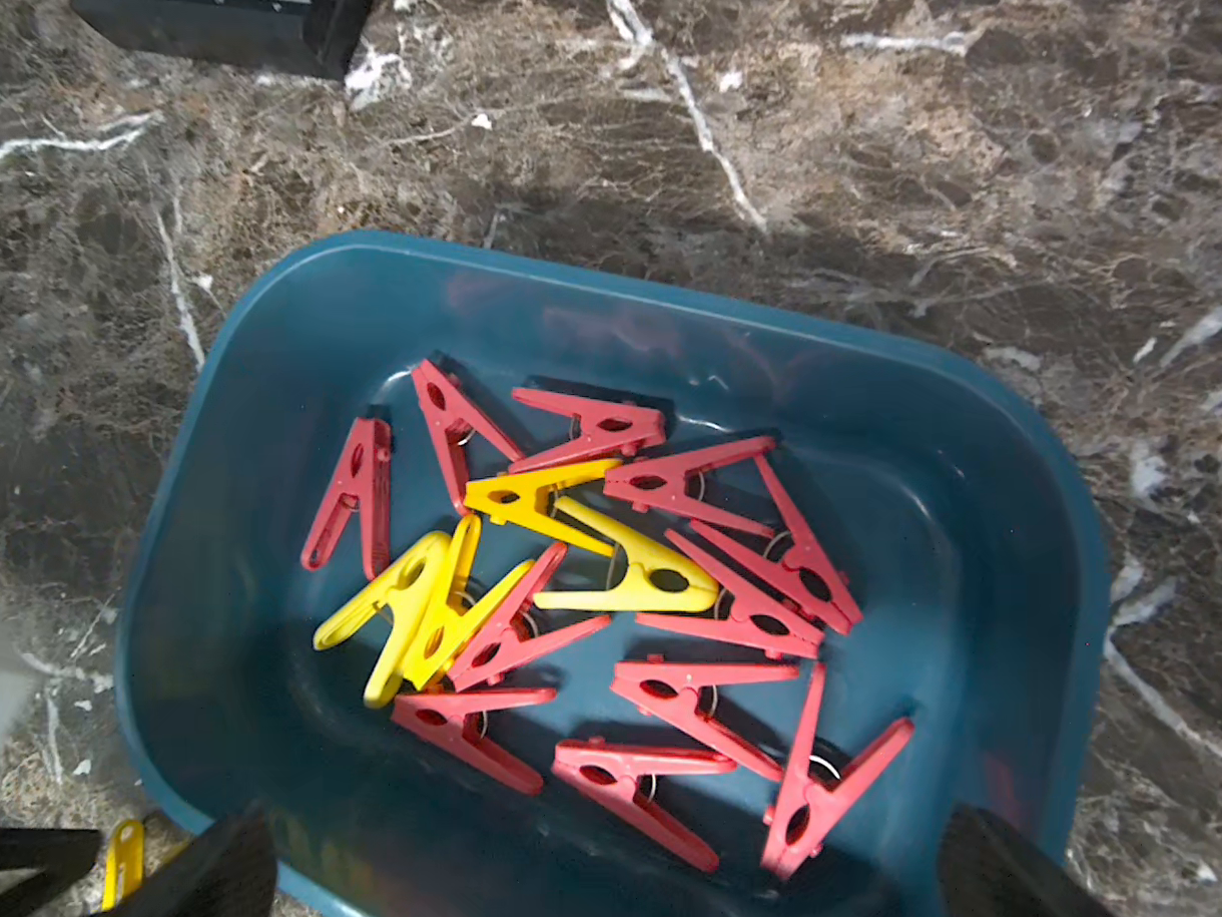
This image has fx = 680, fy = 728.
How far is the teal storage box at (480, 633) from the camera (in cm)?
17.4
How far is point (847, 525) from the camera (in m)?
0.21
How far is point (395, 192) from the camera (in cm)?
28.5
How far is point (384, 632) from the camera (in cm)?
24.5
